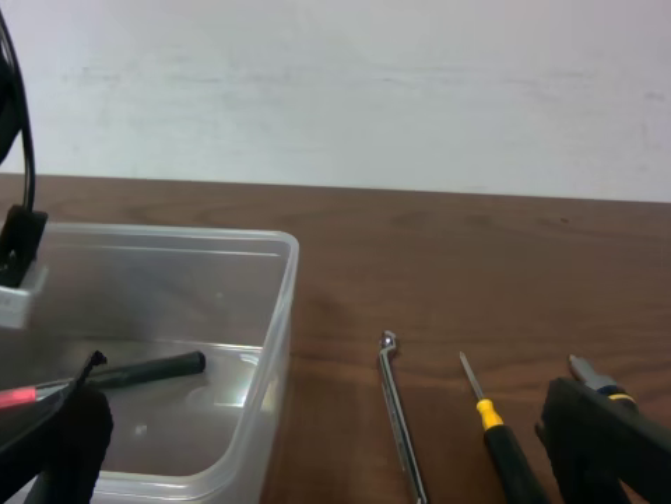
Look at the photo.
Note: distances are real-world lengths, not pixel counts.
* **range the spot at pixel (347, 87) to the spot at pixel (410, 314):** 304 mm
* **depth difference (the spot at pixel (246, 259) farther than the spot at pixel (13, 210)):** 65 mm
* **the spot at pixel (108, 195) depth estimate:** 601 mm
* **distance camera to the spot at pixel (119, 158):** 636 mm
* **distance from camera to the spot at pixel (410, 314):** 394 mm
